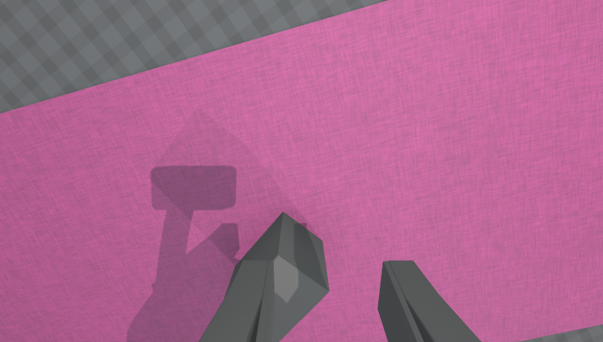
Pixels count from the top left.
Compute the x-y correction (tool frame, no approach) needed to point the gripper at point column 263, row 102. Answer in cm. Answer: 3.8 to the left, 4.7 up
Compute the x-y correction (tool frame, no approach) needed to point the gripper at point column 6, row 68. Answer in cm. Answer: 22.8 to the left, 7.2 up
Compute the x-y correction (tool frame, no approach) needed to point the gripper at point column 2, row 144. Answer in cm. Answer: 24.7 to the left, 1.4 up
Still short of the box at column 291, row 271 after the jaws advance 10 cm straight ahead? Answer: no
